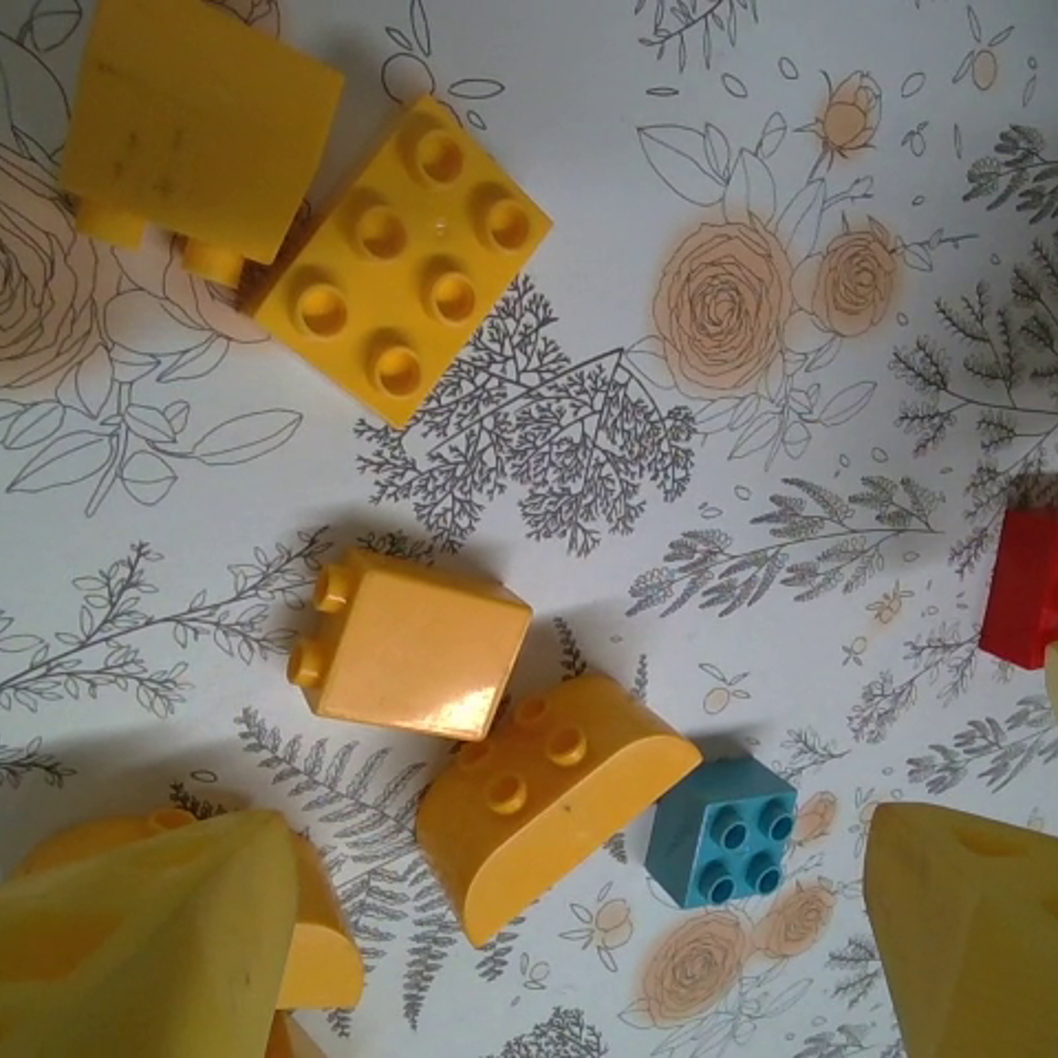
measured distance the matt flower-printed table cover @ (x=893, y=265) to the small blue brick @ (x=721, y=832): 15.3 centimetres
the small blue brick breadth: 3.7 centimetres
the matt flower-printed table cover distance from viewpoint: 22.3 centimetres
